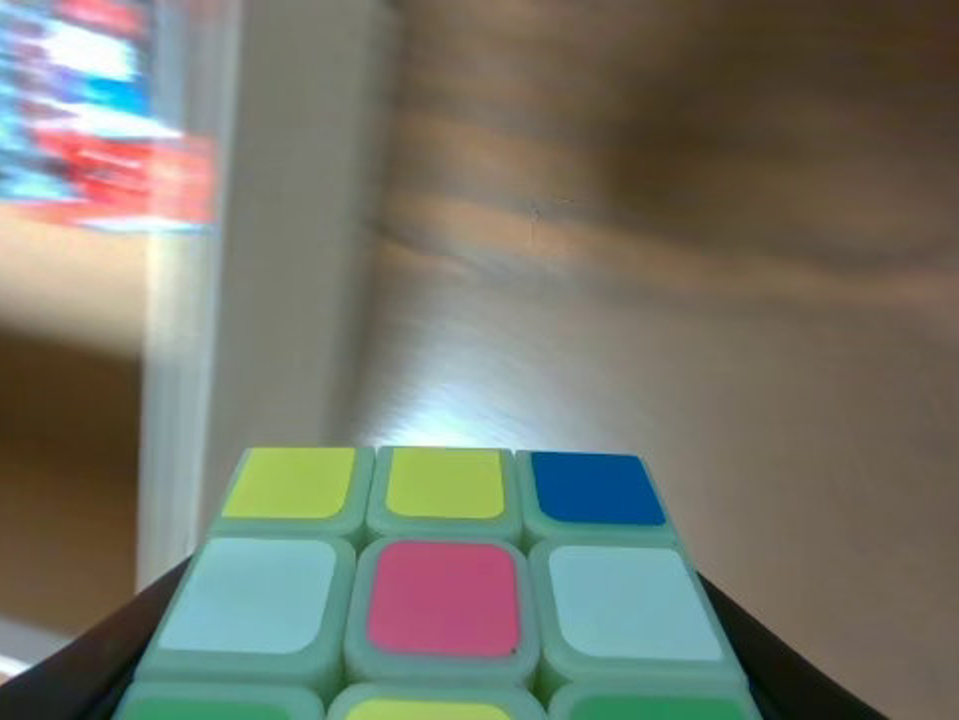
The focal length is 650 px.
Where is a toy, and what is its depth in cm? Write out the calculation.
Location: (394, 611)
Edge pixels: (180, 584), (700, 584)
Apparent size = 700 − 180 = 520 px
Physical size ≈ 5.9 cm
Distance from the camera = focal length × physical size / apparent size = 650 × 5.9 / 520 = 7.4 cm
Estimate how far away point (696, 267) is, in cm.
20.3
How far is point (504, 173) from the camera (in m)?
0.209
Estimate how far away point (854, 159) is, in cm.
18.8
